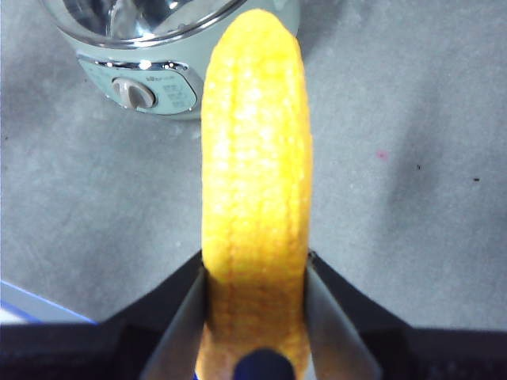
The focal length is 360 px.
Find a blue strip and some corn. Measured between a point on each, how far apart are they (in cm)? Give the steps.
Blue strip: at (8, 284), depth ≈ 38.6 cm
Corn: at (256, 118), depth ≈ 10.0 cm
Gap across the image ≈ 29.8 cm
Depth gap = 38.6 − 10.0 = 28.6 cm
Straight-line distance = √(gap across the image² + depth gap²) = √(29.8² + 28.6²) = 41.3 cm
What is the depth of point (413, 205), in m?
0.34
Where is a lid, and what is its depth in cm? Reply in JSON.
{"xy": [103, 23], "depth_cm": 36.6}
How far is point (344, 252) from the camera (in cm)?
34.0
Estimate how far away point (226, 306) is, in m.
0.11
